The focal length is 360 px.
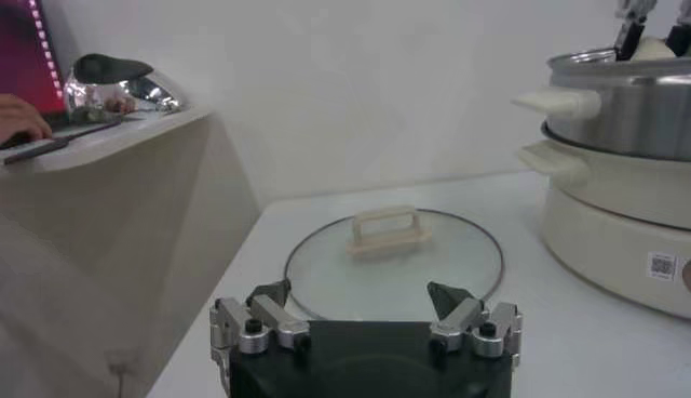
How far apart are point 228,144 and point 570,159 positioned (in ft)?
1.879

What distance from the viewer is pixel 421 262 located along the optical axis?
44.7cm

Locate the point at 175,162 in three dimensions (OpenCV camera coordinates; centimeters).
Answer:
(-34.3, -7.5, 70.7)

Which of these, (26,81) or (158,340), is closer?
(26,81)

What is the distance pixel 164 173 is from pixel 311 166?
30.1cm

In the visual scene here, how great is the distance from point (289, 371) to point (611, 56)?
512 millimetres

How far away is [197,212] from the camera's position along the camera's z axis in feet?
2.450

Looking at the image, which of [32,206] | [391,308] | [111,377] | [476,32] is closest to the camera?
[391,308]

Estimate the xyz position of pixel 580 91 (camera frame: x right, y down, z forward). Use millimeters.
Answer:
(205, -95, 309)

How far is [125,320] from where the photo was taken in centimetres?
86.1

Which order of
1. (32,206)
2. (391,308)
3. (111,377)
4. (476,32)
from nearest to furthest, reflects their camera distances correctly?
(391,308), (476,32), (32,206), (111,377)

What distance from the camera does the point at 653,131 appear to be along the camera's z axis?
10.56 inches

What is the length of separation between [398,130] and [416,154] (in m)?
0.057

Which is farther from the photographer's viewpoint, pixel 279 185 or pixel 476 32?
pixel 279 185

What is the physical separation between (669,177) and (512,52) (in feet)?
1.322

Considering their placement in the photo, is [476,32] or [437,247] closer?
[437,247]

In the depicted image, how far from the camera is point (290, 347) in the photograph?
15.0 cm

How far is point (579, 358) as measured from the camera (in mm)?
291

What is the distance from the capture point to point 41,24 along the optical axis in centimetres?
59.8

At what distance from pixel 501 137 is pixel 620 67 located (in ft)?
1.276

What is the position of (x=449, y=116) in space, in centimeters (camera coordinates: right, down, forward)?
(18.7, -15.2, 64.6)

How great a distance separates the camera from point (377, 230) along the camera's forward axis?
1.605ft

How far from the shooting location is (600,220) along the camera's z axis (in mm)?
330
